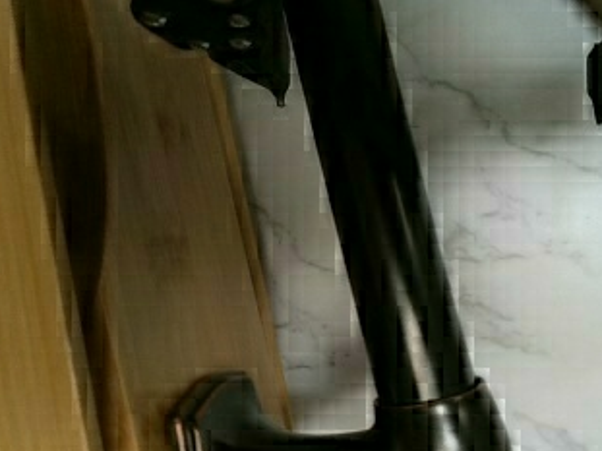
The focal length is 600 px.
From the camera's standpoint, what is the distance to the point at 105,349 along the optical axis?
0.102 meters

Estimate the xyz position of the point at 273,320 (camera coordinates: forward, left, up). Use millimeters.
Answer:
(223, 10, -35)

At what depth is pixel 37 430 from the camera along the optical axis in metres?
0.094

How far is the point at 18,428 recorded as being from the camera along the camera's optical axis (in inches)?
3.74

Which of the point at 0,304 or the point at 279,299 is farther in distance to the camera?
the point at 279,299

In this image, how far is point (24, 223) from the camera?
0.316 ft

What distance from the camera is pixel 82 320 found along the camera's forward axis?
0.099m

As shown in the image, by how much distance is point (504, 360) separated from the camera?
0.680 ft

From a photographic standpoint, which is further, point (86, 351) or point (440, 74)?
point (440, 74)

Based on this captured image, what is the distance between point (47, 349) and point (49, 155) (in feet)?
0.103

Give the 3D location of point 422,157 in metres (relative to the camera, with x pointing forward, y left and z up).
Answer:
(0.215, -0.044, 0.025)

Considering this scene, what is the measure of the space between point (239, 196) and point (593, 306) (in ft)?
0.419

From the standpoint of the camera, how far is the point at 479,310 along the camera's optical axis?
210 millimetres

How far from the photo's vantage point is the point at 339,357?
0.219 metres

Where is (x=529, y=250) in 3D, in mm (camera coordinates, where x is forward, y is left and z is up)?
(207, -80, -9)

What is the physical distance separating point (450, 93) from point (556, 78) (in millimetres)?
37

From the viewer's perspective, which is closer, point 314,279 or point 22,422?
point 22,422

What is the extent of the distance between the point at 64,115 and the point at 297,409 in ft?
0.489

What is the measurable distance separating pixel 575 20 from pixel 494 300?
0.102m

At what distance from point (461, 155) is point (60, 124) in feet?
0.480

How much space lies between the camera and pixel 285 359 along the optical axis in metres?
0.222
